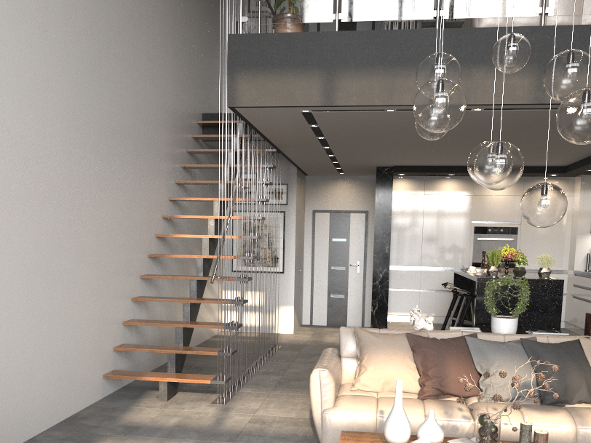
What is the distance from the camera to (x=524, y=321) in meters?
6.85

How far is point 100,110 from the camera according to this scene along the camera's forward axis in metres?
5.93

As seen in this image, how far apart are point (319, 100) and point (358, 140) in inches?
73.2

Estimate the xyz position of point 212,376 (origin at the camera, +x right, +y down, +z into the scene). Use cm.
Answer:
(-78, 145, 585)

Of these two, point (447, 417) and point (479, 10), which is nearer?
point (447, 417)

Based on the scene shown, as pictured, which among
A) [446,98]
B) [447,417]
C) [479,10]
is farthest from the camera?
[479,10]

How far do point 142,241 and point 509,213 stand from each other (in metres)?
5.82

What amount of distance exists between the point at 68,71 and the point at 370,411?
3596 millimetres

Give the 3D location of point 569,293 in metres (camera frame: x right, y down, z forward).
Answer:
(4.15, 1.09, 9.65)

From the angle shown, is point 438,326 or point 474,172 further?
point 438,326

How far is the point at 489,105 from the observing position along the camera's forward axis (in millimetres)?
5504

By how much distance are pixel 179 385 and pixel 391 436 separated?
11.5 ft

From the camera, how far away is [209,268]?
720cm

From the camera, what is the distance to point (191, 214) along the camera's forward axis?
869 cm

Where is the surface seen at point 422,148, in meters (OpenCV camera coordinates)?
(1.54, -0.86, 8.00)

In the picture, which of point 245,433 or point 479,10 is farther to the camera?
point 479,10

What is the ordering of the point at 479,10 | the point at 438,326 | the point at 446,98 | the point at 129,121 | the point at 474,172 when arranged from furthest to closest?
the point at 438,326, the point at 129,121, the point at 479,10, the point at 474,172, the point at 446,98

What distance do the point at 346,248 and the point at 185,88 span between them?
4.24m

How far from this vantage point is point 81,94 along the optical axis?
5.57m

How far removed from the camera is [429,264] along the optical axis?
10102mm

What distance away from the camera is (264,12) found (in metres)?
5.80

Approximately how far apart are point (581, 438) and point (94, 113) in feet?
15.4

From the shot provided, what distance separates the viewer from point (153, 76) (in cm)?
733
